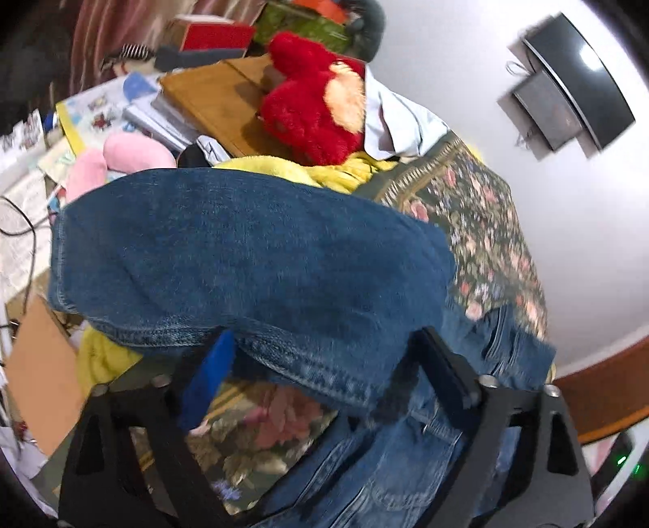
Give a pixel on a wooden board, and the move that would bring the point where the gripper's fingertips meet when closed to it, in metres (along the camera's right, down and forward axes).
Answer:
(211, 97), offset (-0.185, -0.301, 0.177)

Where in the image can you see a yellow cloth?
[308, 173]

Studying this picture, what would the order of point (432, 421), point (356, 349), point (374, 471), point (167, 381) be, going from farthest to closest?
point (432, 421) → point (374, 471) → point (356, 349) → point (167, 381)

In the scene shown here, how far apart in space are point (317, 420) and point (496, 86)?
63.37 inches

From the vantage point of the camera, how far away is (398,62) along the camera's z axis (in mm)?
1085

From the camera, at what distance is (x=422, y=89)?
3.710 ft

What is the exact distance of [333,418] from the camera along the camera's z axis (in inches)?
6.02

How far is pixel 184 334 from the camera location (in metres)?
0.108

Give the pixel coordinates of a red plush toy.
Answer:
[312,101]

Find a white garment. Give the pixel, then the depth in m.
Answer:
(393, 126), 0.429 m

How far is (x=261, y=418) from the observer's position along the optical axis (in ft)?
0.429

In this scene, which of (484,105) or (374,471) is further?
(484,105)

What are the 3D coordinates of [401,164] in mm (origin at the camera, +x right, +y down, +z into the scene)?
(132, -169, 396)

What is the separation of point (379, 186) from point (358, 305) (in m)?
0.175

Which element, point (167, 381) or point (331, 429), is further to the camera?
point (331, 429)

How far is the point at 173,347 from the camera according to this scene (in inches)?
4.15

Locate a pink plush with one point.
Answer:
(121, 159)

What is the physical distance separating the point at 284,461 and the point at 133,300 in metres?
0.144

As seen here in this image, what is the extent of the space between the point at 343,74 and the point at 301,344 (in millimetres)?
420

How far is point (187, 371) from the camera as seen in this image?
72mm

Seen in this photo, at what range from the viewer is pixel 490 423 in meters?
0.050

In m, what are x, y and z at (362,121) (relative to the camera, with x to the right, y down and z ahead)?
(0.063, -0.235, 0.369)
